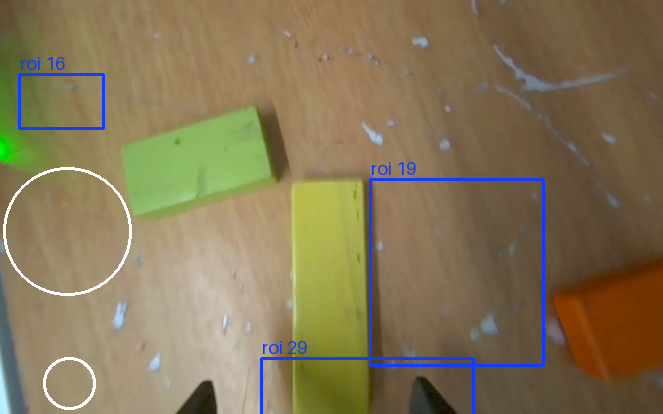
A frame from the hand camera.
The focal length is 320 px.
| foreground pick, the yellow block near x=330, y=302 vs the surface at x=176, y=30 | the yellow block near x=330, y=302 |
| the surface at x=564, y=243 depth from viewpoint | 137 mm |
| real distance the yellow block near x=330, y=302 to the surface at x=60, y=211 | 131 mm |
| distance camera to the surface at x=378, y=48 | 147 mm |
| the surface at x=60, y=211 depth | 137 mm |
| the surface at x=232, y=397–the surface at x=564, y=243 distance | 148 mm |
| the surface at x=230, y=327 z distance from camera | 131 mm |
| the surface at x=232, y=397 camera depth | 127 mm |
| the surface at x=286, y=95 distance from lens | 144 mm |
